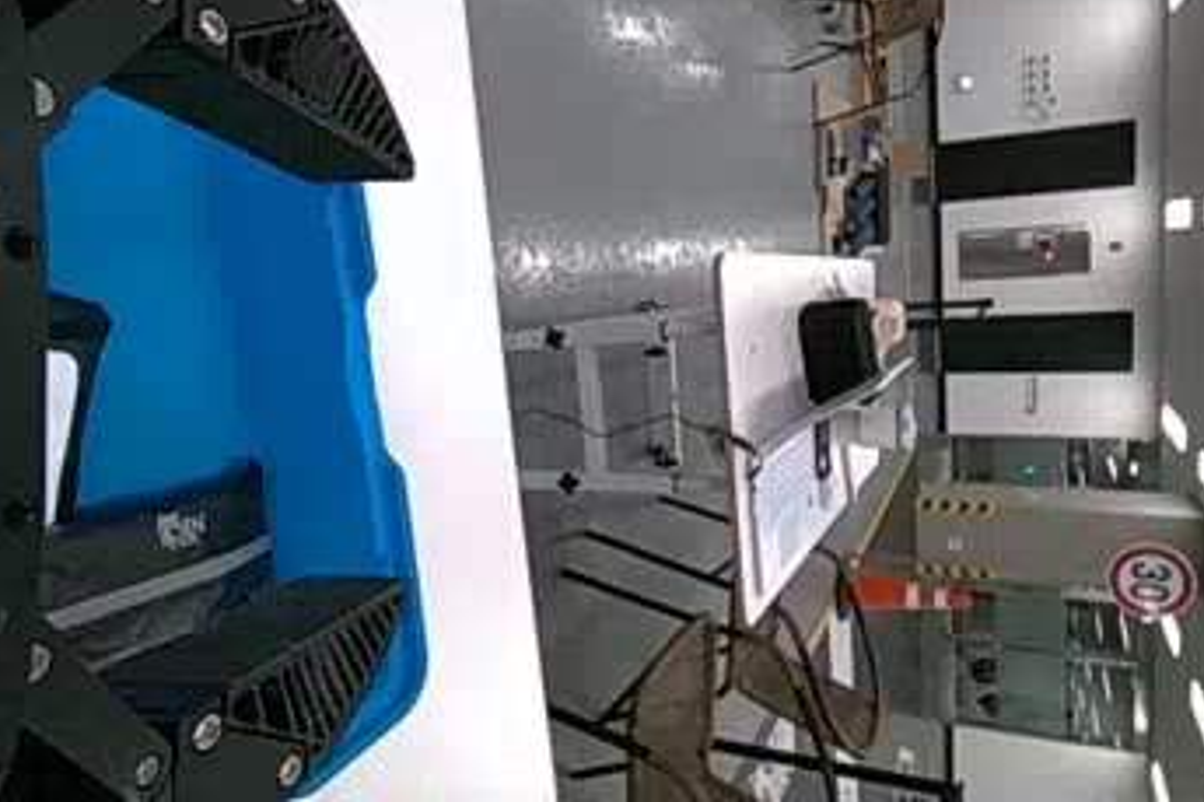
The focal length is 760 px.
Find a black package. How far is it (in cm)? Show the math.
Location: (78, 320)
Edges: (76, 506), (80, 303)
Apparent span = sqrt((80 - 76)^2 + (506 - 303)^2) = 203 px
True span: about 7.8 cm
Depth = focal length * true span / apparent span = 760 * 7.8 / 203 = 29.2 cm
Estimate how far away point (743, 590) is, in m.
1.195
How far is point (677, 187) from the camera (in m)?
2.729
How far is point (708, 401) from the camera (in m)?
2.924
